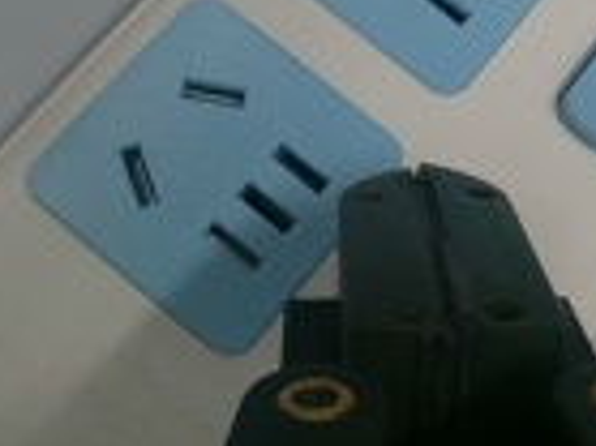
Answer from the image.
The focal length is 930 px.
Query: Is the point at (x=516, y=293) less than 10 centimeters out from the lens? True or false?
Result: true
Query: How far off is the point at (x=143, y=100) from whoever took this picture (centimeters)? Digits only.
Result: 11.6
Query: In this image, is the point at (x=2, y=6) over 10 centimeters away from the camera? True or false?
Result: true
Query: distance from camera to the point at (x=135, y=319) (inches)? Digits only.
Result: 4.4
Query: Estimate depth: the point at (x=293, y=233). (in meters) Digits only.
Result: 0.114
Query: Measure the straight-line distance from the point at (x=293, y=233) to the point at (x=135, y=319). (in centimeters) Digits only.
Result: 2.1
